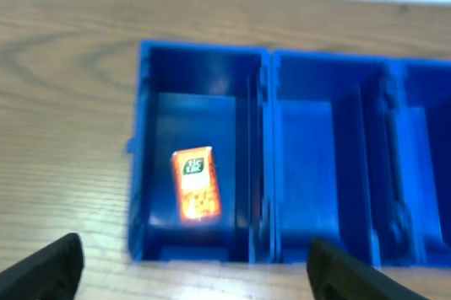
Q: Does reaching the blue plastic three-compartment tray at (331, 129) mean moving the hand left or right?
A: right
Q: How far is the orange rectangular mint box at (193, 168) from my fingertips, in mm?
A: 161 mm
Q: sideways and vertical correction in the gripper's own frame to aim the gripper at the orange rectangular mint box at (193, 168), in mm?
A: left 6 mm, down 54 mm
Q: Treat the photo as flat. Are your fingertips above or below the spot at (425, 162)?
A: below
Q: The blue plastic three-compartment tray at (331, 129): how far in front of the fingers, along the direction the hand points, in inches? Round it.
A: 8 in
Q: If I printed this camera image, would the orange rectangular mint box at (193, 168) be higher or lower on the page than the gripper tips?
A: higher
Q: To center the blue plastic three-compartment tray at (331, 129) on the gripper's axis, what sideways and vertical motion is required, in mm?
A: right 133 mm, down 29 mm
